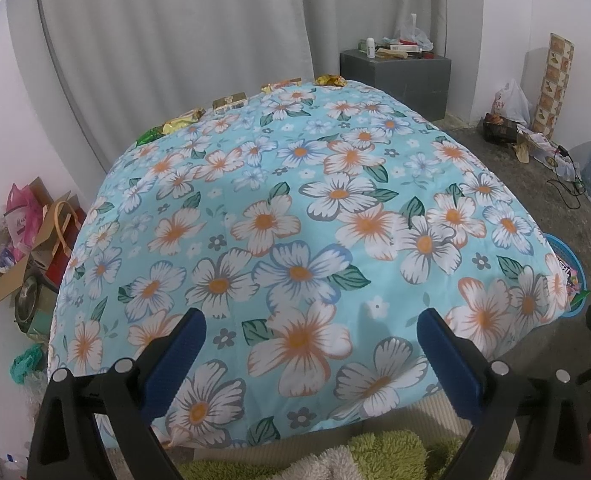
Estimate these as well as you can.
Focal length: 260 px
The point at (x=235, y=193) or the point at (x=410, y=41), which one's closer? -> point at (x=235, y=193)
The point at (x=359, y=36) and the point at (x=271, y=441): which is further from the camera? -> point at (x=359, y=36)
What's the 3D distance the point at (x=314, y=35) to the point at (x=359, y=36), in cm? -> 30.8
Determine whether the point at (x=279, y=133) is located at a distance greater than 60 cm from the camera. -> No.
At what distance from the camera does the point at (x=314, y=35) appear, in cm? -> 98.9
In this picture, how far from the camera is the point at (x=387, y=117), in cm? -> 36.6
